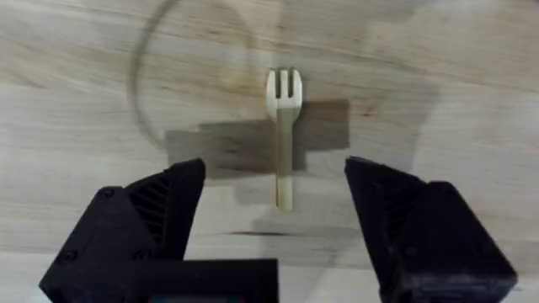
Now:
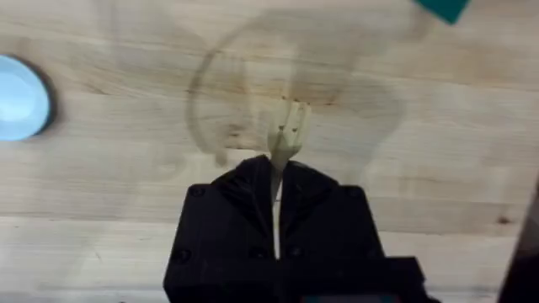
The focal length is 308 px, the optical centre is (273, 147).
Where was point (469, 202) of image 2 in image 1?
[523, 241]
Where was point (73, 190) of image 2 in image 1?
[3, 216]
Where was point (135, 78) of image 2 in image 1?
[84, 66]
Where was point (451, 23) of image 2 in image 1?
out of view
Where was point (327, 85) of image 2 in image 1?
[366, 88]
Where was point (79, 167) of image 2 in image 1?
[9, 186]
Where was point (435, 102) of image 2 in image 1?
[509, 118]
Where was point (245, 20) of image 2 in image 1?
out of view
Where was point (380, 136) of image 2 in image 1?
[428, 160]
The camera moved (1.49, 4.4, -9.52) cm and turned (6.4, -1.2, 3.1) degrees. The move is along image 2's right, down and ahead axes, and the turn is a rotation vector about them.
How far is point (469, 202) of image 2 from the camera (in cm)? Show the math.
Match in image 1: (523, 241)
Lens distortion: small
Without the rotation = (523, 241) rotated by (-6.4, 1.2, -3.1) degrees = (550, 267)
Shift in x = 550 - 469 = 81 px
Pixels from centre = 550 - 273 = 277 px
Depth = (focal length * move right - pixels from centre * move ahead) / shift = (308 * 1.49 - 277 * (-9.52)) / 81 = (458.92 - (-2637.04)) / 81 = 3095.96 / 81 = 38.2 cm
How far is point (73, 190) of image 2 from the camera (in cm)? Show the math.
Match in image 1: (3, 216)
Lens distortion: small
Without the rotation = (3, 216) rotated by (-6.4, 1.2, -3.1) degrees = (10, 266)
Shift in y = 266 - 190 = 76 px
Pixels from centre = 266 - 147 = 119 px
Depth = (focal length * move down - pixels from centre * move ahead) / shift = (308 * 4.4 - 119 * (-9.52)) / 76 = (1355.2 - (-1132.88)) / 76 = 2488.08 / 76 = 32.7 cm
